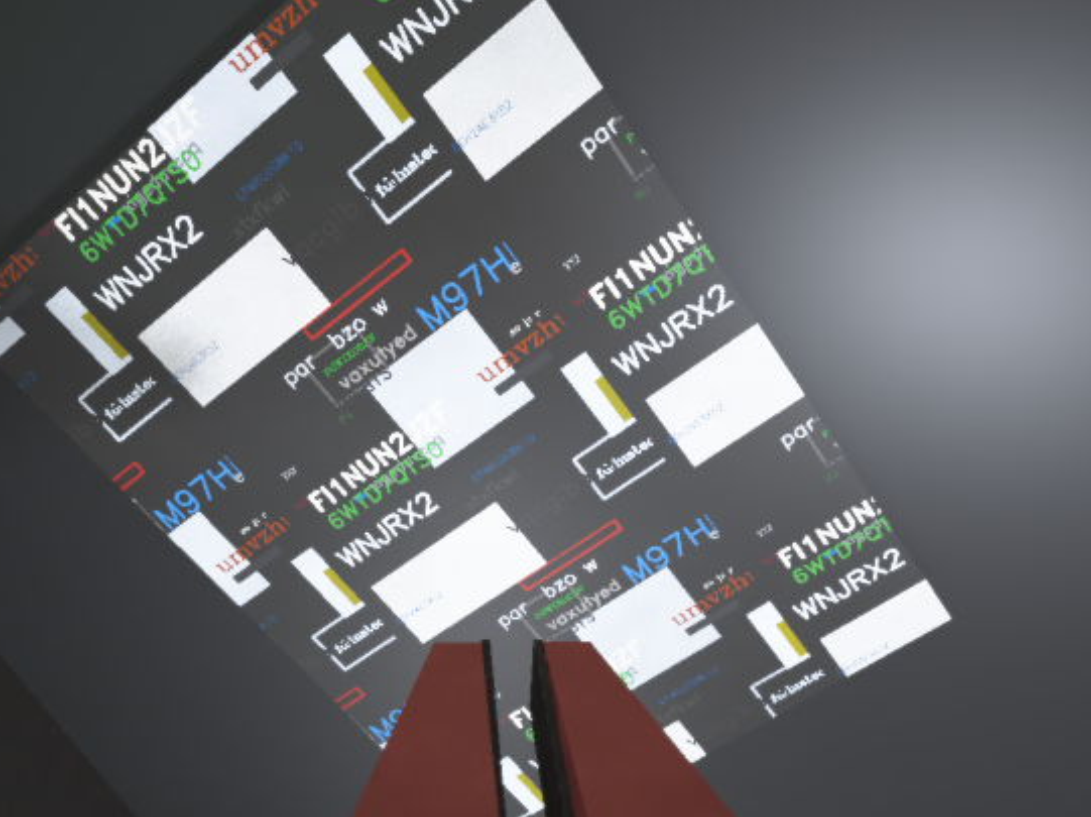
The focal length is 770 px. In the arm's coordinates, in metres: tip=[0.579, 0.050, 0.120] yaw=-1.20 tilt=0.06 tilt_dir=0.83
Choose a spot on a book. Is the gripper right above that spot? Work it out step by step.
Book: at (450, 370)
Where the gripper would land: (487, 421)
Offset right in the picture: about -0.010 m
Offset up in the picture: about 0.015 m
Picture right, in the arm's axes = (cos(yaw), sin(yaw)) = (cos(-1.20), sin(-1.20)) = (0.362, -0.932)
Picture up, in the arm's axes = (-sin(yaw), cos(yaw)) = (0.932, 0.362)
Move = offset right * picture right + offset up * picture up = -0.010 * (0.362, -0.932) + 0.015 * (0.932, 0.362) = (0.010, 0.015) m
Goal = tip + move = (0.579, 0.050) + (0.010, 0.015) = (0.589, 0.065) m
Length of the move = sqrt(0.010^2 + 0.015^2) = 0.018 m
Lined up (within 0.02 m)? 0.018 < 0.02, so yes
